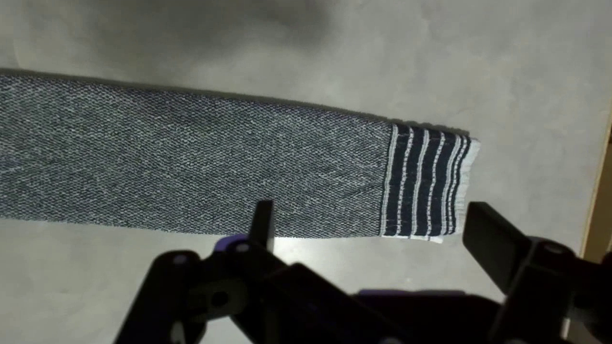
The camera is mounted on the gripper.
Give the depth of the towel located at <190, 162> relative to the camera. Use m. 0.374m
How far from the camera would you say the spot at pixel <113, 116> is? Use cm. 35.6cm
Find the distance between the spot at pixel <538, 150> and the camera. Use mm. 459mm
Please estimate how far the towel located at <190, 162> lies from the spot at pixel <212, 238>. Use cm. 9.4cm
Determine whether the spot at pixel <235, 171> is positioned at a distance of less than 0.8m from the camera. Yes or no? Yes
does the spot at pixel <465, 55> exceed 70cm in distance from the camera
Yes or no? No
